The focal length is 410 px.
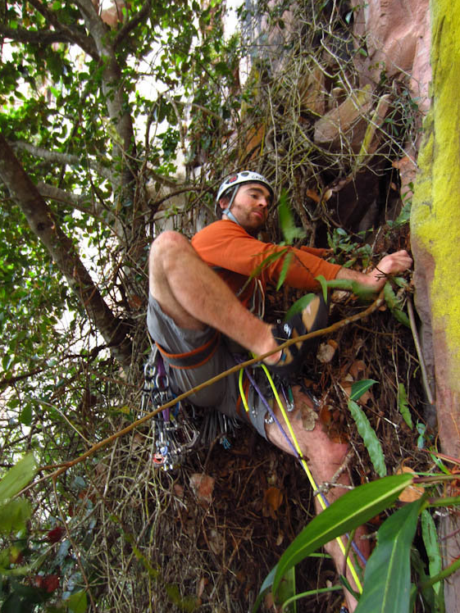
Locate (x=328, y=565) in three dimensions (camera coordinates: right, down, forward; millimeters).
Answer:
(512, 1350, 2165)

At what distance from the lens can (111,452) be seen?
2234 mm

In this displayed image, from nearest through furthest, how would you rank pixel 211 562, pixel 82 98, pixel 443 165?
1. pixel 443 165
2. pixel 211 562
3. pixel 82 98

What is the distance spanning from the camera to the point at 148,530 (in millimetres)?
2191

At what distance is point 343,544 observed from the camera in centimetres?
148

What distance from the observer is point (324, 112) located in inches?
110

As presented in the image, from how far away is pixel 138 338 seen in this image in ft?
8.53

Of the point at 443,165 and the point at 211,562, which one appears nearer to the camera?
the point at 443,165

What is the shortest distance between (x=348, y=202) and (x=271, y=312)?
934 millimetres

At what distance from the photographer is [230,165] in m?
2.95

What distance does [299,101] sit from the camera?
273 centimetres

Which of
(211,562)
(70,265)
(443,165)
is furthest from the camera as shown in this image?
(70,265)

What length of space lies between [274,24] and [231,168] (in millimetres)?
1290

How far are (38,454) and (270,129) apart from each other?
265 cm

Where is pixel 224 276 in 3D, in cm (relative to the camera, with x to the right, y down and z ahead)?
(-3, -14, 185)

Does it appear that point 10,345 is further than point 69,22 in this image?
No

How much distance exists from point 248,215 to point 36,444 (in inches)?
72.2

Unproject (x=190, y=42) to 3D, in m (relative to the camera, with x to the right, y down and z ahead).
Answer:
(-0.31, -2.07, 3.19)

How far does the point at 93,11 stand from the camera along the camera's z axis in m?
3.31

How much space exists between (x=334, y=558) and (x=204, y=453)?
2.55ft

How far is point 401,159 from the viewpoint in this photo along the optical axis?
2.20m

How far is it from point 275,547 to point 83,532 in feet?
3.35

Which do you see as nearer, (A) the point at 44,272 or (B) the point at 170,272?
(B) the point at 170,272
